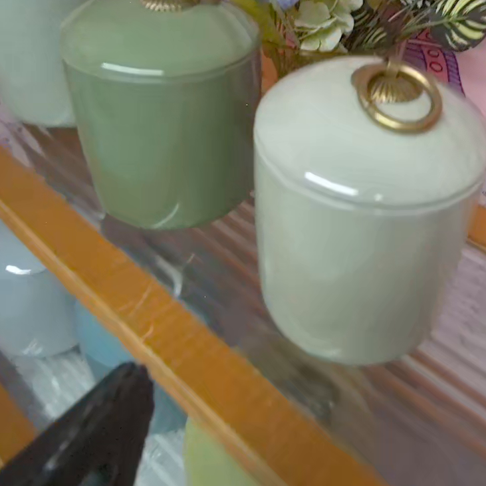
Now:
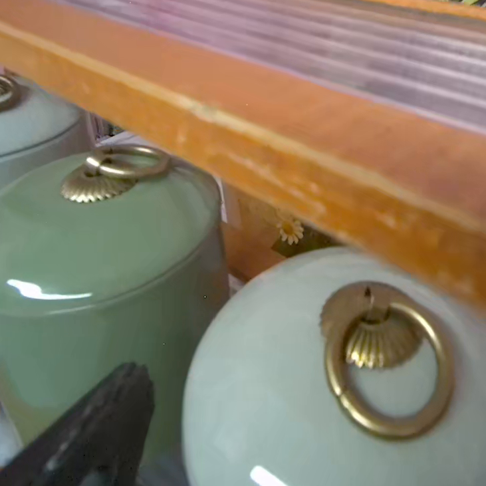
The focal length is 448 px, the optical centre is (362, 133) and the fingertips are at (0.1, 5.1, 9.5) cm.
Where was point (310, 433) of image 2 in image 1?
[349, 128]
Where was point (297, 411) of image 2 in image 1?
[337, 122]
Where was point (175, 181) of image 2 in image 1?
[222, 11]
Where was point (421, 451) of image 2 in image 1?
[419, 141]
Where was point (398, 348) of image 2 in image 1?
[406, 94]
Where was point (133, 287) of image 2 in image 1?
[204, 72]
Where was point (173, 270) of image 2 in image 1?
[228, 68]
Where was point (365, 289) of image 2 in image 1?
[384, 60]
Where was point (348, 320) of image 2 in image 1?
[371, 74]
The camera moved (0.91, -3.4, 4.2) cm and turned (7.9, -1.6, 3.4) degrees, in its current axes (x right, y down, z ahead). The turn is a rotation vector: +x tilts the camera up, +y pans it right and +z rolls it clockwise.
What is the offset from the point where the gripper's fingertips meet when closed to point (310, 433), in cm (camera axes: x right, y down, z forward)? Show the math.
Same point in image 1: (349, 128)
Lens distortion: small, but non-square pixels can throw off triangulation
Depth by eye ~ 8.3 cm
Right of the camera ~ -1.0 cm
Down from the camera ~ 5.2 cm
Offset = (right, down, depth) - fingertips = (-1.0, 5.2, 8.3) - (0.1, 5.1, 9.5) = (-1.1, 0.1, -1.2) cm
Between the fingers? yes
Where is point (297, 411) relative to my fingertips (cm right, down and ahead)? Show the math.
Same point in image 1: (337, 122)
Lens distortion: small, but non-square pixels can throw off triangulation
Depth by eye ~ 8.6 cm
Right of the camera ~ -1.2 cm
Down from the camera ~ 4.9 cm
Offset = (right, down, depth) - fingertips = (-1.2, 4.9, 8.6) - (0.1, 5.1, 9.5) = (-1.3, -0.2, -0.9) cm
Between the fingers? yes
